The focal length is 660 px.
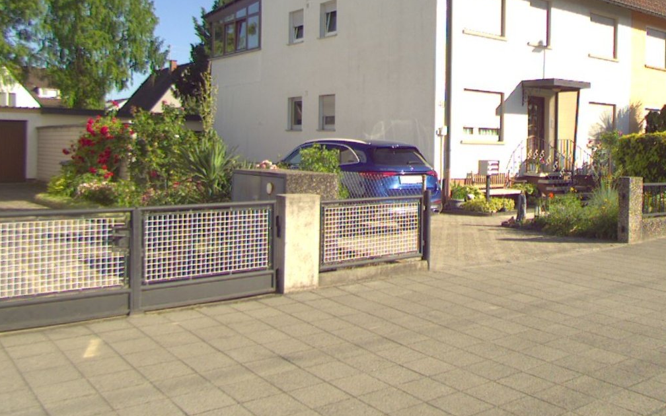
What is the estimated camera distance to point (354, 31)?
18167 millimetres

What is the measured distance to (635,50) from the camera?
20477 mm

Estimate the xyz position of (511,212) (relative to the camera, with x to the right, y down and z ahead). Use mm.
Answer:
(4143, 110, 14842)

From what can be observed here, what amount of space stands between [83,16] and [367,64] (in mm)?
26746

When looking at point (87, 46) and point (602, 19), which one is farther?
point (87, 46)

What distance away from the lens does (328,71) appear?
1924cm

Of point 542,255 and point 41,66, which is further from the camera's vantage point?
point 41,66

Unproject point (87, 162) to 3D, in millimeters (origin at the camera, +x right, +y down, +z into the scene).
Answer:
(-6156, -1157, 17350)

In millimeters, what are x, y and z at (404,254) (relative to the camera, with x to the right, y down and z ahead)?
(963, 589, 8650)

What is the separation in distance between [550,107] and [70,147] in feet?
47.0

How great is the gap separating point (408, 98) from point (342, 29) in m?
3.56

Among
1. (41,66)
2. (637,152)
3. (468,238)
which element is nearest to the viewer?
(468,238)

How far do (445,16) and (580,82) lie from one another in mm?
4471

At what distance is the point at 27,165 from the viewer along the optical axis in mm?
24305

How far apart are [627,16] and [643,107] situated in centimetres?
303

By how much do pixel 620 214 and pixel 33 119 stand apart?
20717 mm

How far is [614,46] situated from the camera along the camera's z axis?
1996 cm

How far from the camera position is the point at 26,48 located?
38397 millimetres

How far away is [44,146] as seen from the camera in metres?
23.4

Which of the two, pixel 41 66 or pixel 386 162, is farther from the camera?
pixel 41 66

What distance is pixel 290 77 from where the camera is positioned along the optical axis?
2104 cm

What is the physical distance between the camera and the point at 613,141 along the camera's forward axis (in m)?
19.9

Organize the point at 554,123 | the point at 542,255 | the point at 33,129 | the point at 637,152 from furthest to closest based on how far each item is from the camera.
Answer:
the point at 33,129
the point at 554,123
the point at 637,152
the point at 542,255
